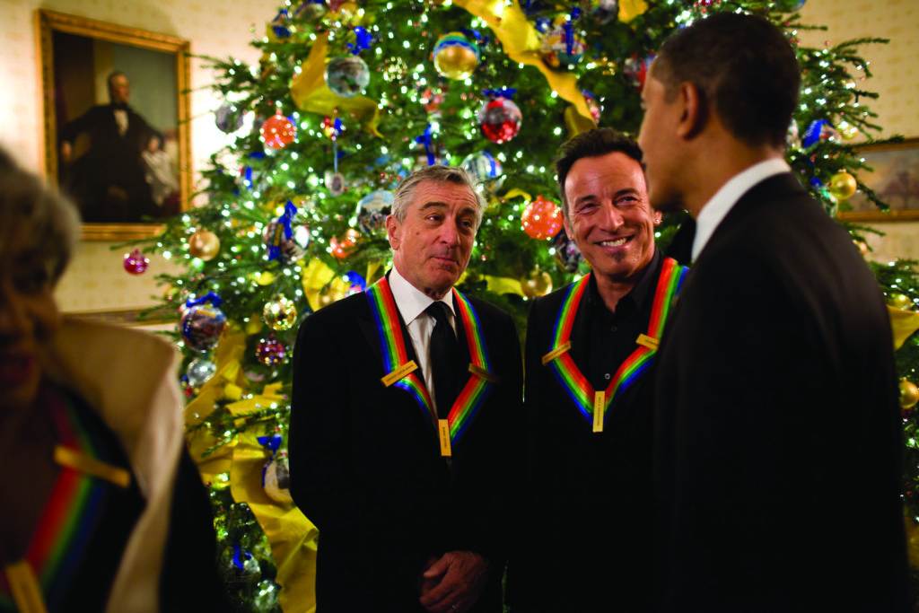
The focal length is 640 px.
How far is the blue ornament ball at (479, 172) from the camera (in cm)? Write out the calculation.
Opposite edges: (470, 154), (498, 186)
Real size ≈ 17.6 cm
Apparent size = √((498 - 470)² + (186 - 154)²) = 43 px
Depth = focal length × real size / apparent size = 640 × 17.6 / 43 = 262.0 cm
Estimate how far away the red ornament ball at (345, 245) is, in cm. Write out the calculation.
Opposite edges: (346, 230), (346, 257)
Real size ≈ 12.2 cm
Apparent size = 257 - 230 = 27 px
Depth = focal length × real size / apparent size = 640 × 12.2 / 27 = 289.2 cm
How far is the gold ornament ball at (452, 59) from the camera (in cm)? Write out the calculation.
Opposite edges: (455, 32), (455, 80)
Real size ≈ 18.9 cm
Apparent size = 80 - 32 = 48 px
Depth = focal length × real size / apparent size = 640 × 18.9 / 48 = 252.0 cm
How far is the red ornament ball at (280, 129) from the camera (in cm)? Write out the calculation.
Opposite edges: (278, 113), (278, 150)
Real size ≈ 17.0 cm
Apparent size = 150 - 113 = 37 px
Depth = focal length × real size / apparent size = 640 × 17.0 / 37 = 294.1 cm
